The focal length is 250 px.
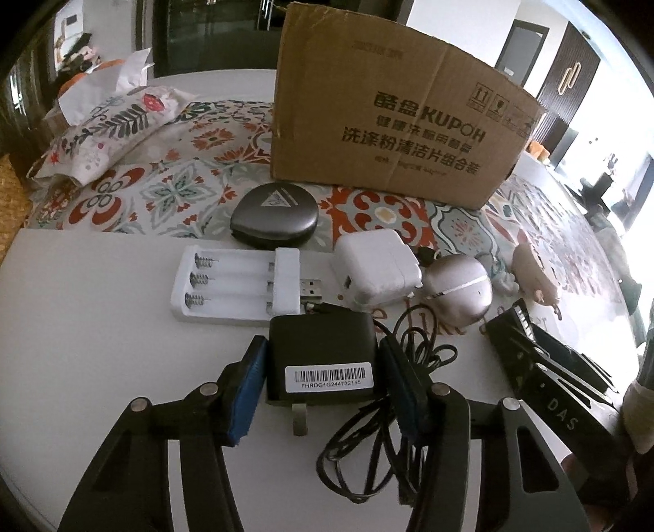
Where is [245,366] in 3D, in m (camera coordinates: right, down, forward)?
(-0.030, 0.034, 0.088)

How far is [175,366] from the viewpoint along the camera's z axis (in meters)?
0.116

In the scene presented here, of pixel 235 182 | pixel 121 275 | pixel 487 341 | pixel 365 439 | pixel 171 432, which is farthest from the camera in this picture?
pixel 235 182

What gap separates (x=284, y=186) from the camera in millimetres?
164

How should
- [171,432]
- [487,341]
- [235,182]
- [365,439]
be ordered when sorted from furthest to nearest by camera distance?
[235,182], [487,341], [365,439], [171,432]

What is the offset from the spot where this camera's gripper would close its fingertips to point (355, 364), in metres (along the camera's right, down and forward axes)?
(0.014, 0.002, -0.028)

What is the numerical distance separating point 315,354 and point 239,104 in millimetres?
379

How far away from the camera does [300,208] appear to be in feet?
0.514

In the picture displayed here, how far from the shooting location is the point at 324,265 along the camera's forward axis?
16.8cm

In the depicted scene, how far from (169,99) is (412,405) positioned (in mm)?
399

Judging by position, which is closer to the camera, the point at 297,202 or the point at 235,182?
the point at 297,202

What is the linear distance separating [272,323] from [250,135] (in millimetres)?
235

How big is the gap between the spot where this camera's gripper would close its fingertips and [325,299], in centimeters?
3.2

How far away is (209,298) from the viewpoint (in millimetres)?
134

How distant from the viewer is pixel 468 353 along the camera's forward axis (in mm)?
151

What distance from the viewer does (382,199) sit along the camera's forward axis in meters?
0.218

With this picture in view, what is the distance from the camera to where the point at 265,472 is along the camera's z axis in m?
0.096

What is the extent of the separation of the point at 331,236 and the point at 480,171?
0.531 feet

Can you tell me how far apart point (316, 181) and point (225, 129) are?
6.31 inches

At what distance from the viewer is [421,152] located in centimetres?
17.7

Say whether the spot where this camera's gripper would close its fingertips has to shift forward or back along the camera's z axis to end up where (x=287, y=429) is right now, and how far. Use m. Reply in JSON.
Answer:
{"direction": "back", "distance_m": 0.019}

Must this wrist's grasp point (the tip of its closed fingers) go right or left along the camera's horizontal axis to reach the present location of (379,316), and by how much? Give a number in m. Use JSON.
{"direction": "right", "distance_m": 0.035}

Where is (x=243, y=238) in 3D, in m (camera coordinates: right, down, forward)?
(-0.052, -0.025, 0.154)

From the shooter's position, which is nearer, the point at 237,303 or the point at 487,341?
the point at 237,303

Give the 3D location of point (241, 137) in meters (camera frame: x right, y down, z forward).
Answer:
(-0.094, -0.160, 0.243)

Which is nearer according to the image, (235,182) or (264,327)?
(264,327)

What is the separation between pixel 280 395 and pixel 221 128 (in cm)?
30.2
